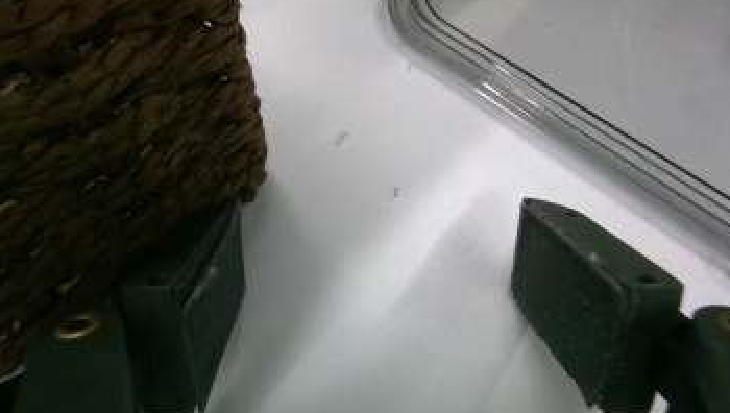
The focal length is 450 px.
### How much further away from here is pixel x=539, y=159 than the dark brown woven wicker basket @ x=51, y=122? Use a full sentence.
Behind the dark brown woven wicker basket @ x=51, y=122, at a greater camera distance, sits pixel x=539, y=159, by 6.5 centimetres.

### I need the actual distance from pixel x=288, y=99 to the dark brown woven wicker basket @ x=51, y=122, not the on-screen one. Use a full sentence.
The direct distance between pixel x=288, y=99 and the dark brown woven wicker basket @ x=51, y=122 works out to 7.6 centimetres.

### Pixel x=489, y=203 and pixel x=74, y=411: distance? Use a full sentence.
In the real scene, pixel x=489, y=203 and pixel x=74, y=411 are separated by 9.8 centimetres, point to point.

